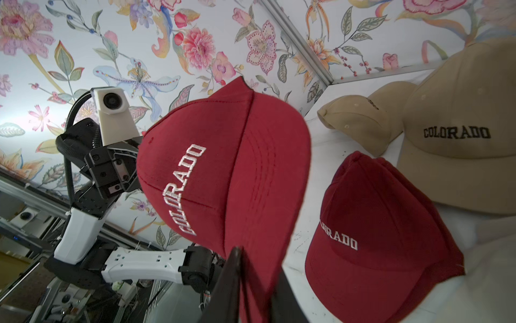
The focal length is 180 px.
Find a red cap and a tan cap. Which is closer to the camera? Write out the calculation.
Red cap: at (379, 239), depth ≈ 23.9 cm
Tan cap: at (457, 156), depth ≈ 27.4 cm
Compare the depths: 23.9 < 27.4
Closer to the camera: red cap
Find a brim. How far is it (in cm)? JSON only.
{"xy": [445, 184], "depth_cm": 27.2}
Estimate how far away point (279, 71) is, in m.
0.76
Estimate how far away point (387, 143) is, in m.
0.39
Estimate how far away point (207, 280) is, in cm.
46.9
